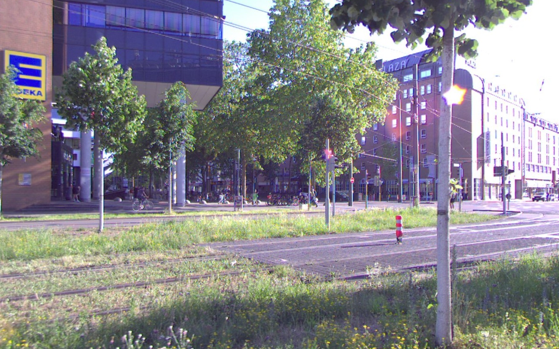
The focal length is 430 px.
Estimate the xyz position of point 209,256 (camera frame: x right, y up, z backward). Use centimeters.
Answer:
(-167, -186, -1000)

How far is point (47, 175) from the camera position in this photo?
2884 centimetres

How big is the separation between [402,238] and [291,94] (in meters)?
24.7

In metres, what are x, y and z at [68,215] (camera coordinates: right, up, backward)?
(-11.66, -2.15, -22.88)

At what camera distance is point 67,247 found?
10.7 metres

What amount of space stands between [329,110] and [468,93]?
66360 mm

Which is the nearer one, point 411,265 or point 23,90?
point 411,265

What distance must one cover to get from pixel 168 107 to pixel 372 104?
73.1ft

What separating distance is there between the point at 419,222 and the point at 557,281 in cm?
1310

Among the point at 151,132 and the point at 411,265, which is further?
the point at 151,132

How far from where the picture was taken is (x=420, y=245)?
39.6 ft

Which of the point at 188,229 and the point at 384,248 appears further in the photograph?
the point at 188,229

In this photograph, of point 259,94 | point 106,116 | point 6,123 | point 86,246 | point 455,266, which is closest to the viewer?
point 455,266

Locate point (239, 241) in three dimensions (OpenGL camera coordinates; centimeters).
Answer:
(-117, -189, -1232)

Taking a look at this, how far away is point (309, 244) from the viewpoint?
11.9 meters

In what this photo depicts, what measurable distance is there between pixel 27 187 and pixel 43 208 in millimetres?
2047

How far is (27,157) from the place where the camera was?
1110 inches

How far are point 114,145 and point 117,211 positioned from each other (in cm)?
1350

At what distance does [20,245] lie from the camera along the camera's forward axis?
33.8 feet

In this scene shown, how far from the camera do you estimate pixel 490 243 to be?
12599 millimetres

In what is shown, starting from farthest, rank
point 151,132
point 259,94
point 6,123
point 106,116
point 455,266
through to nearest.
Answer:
point 259,94 > point 151,132 > point 6,123 > point 106,116 > point 455,266

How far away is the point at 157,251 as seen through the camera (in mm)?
10636

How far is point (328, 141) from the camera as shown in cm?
2071
